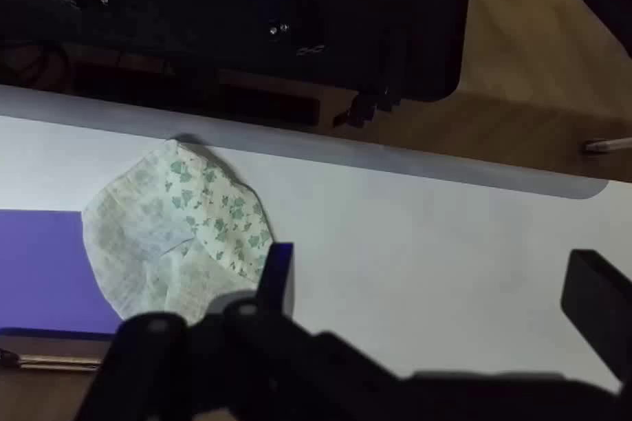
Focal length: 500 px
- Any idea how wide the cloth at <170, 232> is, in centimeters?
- 20.0 centimeters.
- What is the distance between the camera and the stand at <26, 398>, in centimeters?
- 49.3 centimeters.
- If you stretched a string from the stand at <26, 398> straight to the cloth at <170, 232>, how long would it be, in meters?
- 0.213 meters.
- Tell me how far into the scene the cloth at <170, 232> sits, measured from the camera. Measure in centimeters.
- 58.4 centimeters.
